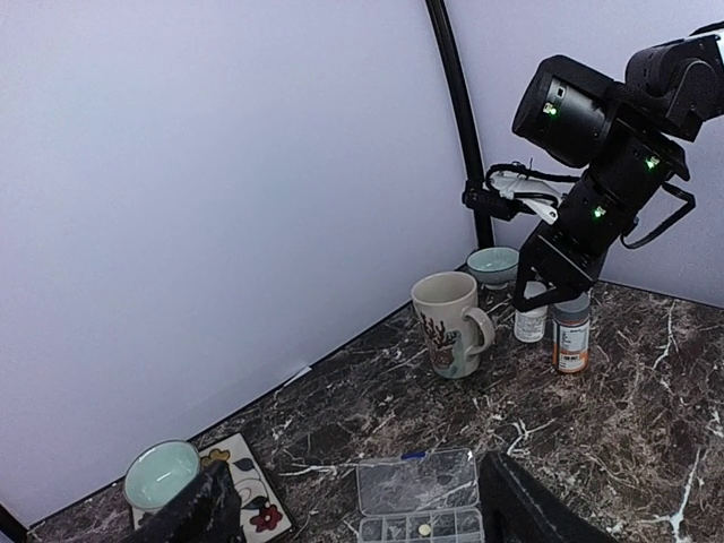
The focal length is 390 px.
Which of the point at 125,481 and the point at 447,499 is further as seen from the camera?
the point at 125,481

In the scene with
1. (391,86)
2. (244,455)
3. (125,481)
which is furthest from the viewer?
(391,86)

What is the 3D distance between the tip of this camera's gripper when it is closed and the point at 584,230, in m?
0.268

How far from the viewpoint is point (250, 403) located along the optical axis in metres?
0.641

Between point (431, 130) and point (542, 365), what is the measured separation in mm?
532

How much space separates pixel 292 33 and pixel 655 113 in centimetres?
57.1

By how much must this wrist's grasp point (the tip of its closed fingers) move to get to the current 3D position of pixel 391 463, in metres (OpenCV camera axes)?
(0.046, 0.182, 0.347)

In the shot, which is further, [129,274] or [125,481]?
[129,274]

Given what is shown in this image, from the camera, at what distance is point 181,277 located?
543 millimetres

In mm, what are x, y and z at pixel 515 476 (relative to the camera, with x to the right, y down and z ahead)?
(38, 47, 76)

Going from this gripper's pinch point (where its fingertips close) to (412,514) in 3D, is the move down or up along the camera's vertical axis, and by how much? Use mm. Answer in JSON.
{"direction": "down", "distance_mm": 210}

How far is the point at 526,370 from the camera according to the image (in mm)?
517

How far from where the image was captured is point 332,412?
0.554 m

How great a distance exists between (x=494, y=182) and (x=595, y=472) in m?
0.331

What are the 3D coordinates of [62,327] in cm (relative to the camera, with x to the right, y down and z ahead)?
(-41.3, 7.8, 44.3)

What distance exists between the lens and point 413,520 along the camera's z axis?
355mm

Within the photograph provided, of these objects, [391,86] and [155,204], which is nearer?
[155,204]

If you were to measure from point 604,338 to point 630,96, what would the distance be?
437mm

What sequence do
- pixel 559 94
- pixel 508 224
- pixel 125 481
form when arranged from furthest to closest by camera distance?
1. pixel 508 224
2. pixel 125 481
3. pixel 559 94

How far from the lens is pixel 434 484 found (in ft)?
1.288

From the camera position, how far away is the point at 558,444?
385 mm

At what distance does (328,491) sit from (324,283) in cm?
36.8

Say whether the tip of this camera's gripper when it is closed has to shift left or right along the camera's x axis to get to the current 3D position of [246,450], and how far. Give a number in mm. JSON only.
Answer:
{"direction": "left", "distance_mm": 152}

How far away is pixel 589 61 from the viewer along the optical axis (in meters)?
0.541

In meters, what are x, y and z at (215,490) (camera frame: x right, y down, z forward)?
(-0.031, 0.049, 0.074)

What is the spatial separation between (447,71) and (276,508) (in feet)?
2.895

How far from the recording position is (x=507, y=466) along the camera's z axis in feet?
0.264
